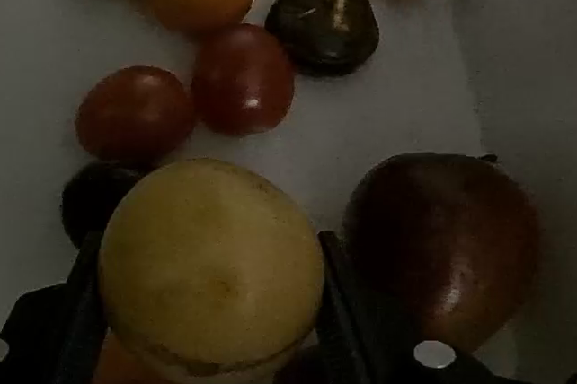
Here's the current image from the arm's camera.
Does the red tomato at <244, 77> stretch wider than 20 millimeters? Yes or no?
yes
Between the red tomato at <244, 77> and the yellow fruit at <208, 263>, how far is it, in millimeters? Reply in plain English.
I get 106 millimeters.
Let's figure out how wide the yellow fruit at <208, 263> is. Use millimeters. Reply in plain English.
Close to 42 millimeters.
